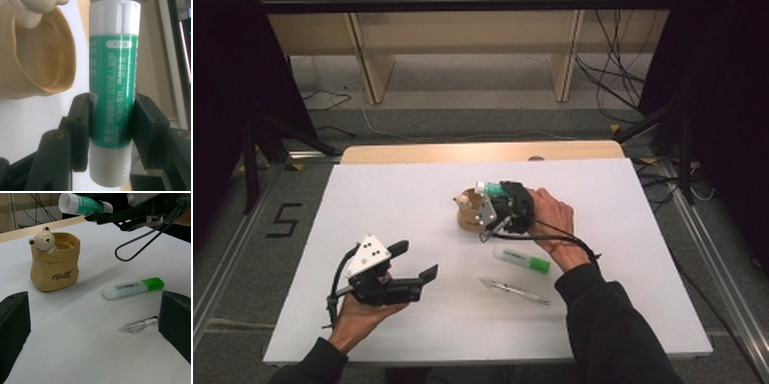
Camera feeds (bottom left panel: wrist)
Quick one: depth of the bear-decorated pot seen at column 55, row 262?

Around 25.8 centimetres

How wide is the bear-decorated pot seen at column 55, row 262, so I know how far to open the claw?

Around 7.1 centimetres

